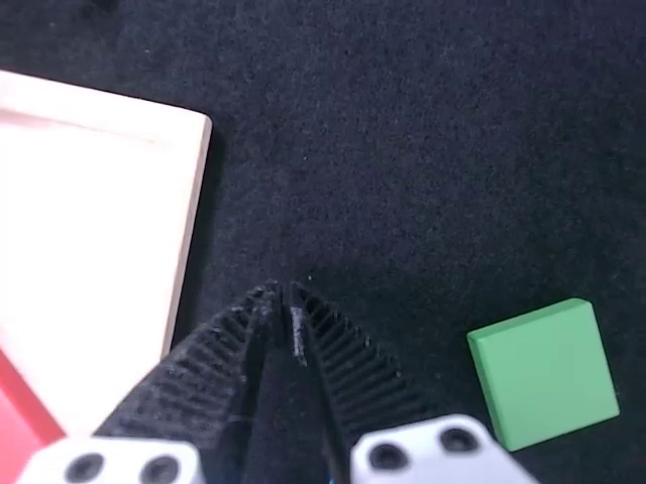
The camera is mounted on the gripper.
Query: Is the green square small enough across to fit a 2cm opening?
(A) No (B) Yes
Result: (A) No
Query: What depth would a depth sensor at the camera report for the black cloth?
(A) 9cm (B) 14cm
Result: (B) 14cm
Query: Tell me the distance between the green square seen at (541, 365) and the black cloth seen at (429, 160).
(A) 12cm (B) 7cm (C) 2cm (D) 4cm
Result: (B) 7cm
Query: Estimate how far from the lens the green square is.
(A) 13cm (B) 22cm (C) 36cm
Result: (A) 13cm
